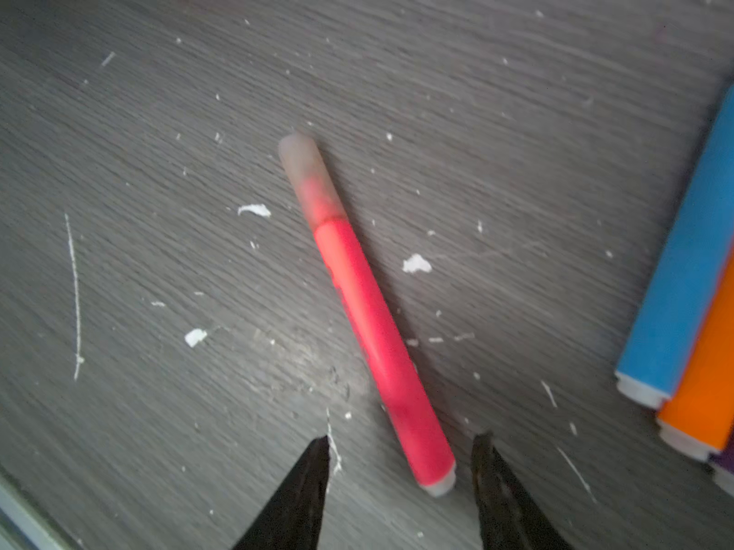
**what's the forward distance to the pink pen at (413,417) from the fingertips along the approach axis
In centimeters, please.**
1.3

